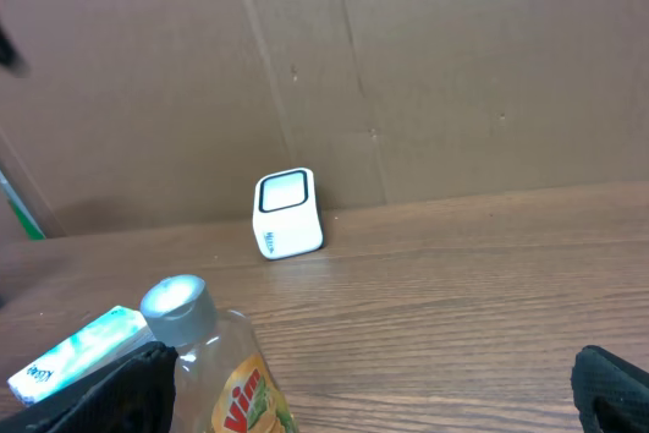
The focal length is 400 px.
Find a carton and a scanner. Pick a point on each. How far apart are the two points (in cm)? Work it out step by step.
Carton: at (71, 355), depth ≈ 25.4 cm
Scanner: at (287, 214), depth ≈ 53.8 cm
Difference across the image ≈ 11.9 cm
Depth difference = 53.8 - 25.4 = 28.4 cm
Distance = √(difference across the image² + depth difference²) = √(11.9² + 28.4²) = 30.8 cm
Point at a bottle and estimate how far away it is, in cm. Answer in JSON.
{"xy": [223, 374], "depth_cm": 20.5}
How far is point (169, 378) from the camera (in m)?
0.093
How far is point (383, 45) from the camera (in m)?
0.548
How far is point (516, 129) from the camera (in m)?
0.563
